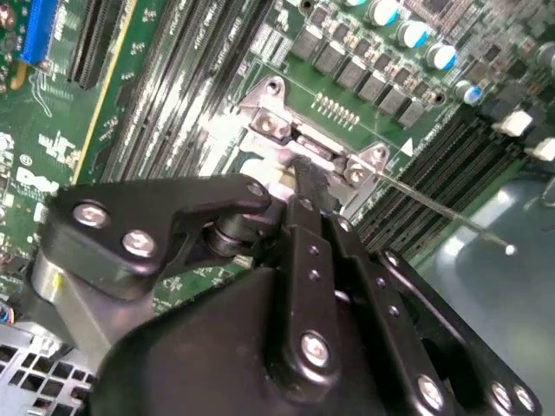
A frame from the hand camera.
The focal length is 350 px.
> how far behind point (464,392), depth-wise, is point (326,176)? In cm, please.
7.4 centimeters
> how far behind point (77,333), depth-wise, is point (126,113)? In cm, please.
7.4 centimeters
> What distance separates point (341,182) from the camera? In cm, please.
15.8 centimeters
